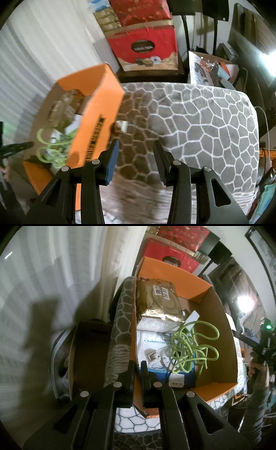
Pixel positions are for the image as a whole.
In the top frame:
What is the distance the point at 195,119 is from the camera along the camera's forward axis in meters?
0.183

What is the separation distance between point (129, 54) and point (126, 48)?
0.045m

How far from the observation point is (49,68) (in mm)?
271

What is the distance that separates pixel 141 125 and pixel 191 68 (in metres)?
0.403

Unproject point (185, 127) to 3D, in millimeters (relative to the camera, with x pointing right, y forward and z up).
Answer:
(93, 183, -25)

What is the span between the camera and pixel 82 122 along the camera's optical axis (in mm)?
142

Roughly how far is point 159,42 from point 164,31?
0.066 metres

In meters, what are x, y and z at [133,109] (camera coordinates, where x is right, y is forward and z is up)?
(-0.004, 0.236, 0.011)

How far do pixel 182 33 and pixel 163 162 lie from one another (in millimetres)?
964

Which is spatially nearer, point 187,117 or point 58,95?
point 187,117

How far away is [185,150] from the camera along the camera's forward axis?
164 millimetres

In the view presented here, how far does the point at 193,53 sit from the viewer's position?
0.455 meters

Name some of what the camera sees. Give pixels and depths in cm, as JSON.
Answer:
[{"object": "small white adapter", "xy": [121, 127], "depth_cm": 21.8}, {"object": "cluttered carton", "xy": [212, 69], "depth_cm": 41.2}, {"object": "grey honeycomb-patterned blanket", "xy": [198, 124], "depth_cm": 17.7}]

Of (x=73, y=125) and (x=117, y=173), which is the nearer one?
(x=117, y=173)

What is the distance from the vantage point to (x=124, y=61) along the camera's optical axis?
0.546 metres

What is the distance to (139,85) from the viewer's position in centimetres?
26.6

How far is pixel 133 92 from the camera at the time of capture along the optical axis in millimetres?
260
